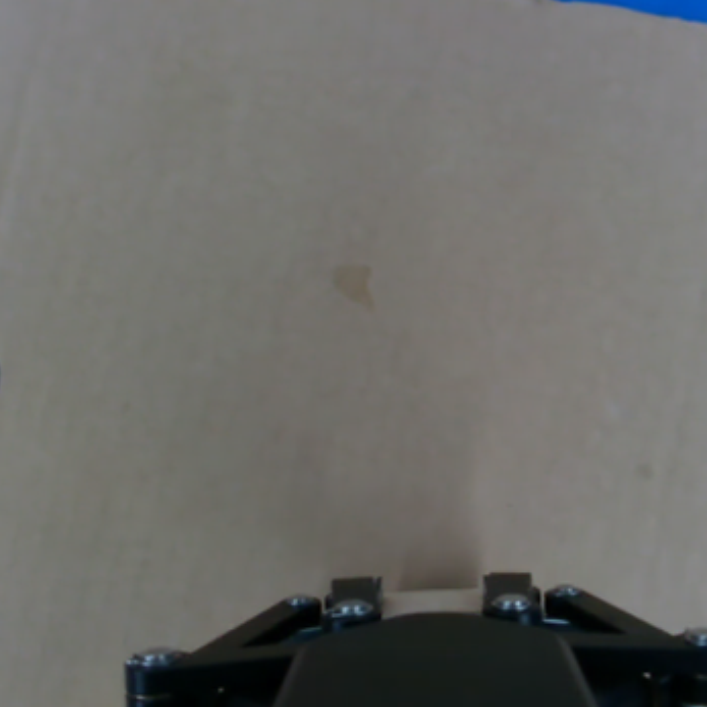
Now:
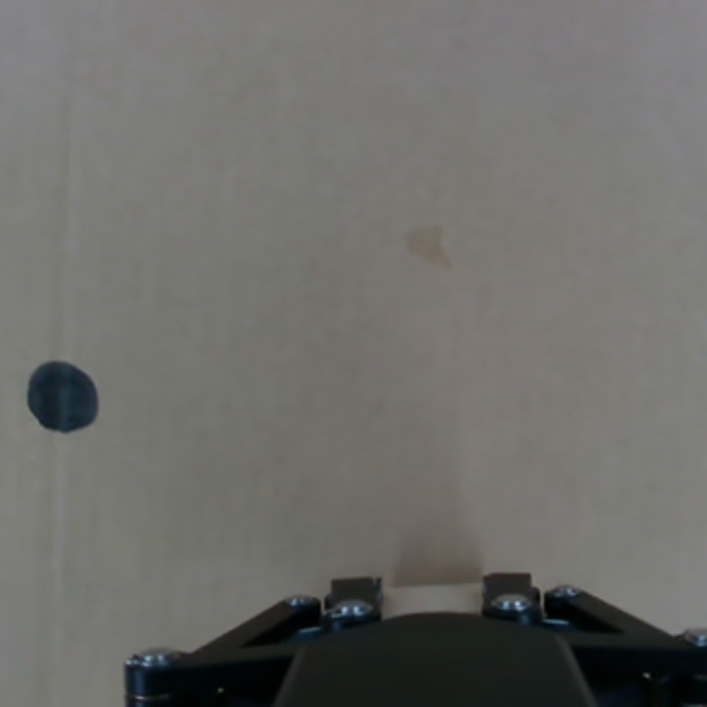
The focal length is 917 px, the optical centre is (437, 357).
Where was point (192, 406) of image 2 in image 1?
[93, 403]
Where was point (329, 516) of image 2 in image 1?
[209, 534]
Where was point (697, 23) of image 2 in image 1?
[649, 115]
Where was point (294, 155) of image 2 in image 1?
[237, 174]
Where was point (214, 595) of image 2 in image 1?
[82, 595]
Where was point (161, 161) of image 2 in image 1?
[105, 158]
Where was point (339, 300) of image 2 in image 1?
[257, 323]
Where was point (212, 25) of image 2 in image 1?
[179, 34]
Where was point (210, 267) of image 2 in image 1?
[135, 269]
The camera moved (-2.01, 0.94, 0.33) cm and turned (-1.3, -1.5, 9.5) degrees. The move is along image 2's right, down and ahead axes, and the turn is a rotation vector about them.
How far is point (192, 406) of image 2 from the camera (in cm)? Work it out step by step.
In image 1: (93, 403)
Lens distortion: small
With the camera's turn undone = (93, 403) rotated by (1.3, 1.5, -9.5) degrees = (131, 435)
Disparity in x = 131 - 192 = -61 px
Pixels from centre = 131 - 437 = -306 px
Depth = (focal length * move right - pixels from centre * move ahead) / disparity = (917 * (-2.01) - (-306) * 0.33) / (-61) = (-1843.17 - (-100.98)) / (-61) = -1742.19 / (-61) = 28.6 cm
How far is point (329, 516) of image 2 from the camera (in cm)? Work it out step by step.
In image 1: (209, 534)
Lens distortion: small
With the camera's turn undone = (209, 534) rotated by (1.3, 1.5, -9.5) degrees = (265, 544)
Disparity in x = 265 - 329 = -64 px
Pixels from centre = 265 - 437 = -172 px
Depth = (focal length * move right - pixels from centre * move ahead) / disparity = (917 * (-2.01) - (-172) * 0.33) / (-64) = (-1843.17 - (-56.76)) / (-64) = -1786.41 / (-64) = 27.9 cm
